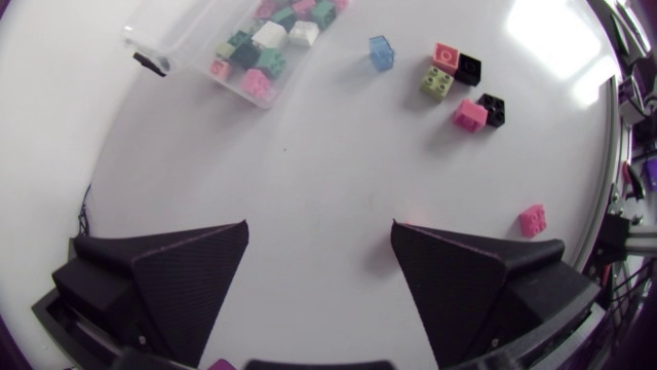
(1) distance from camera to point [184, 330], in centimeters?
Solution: 4.9cm
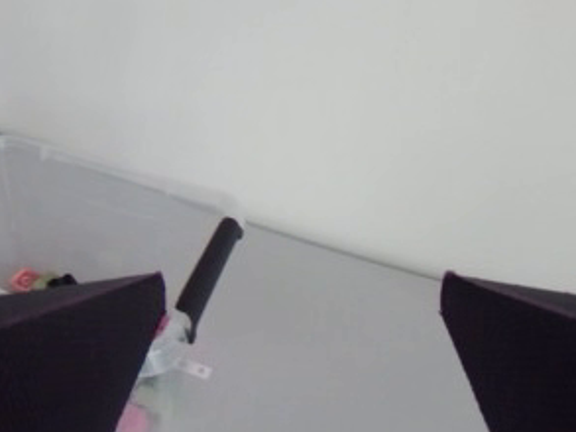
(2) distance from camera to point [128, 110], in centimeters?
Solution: 64.1cm
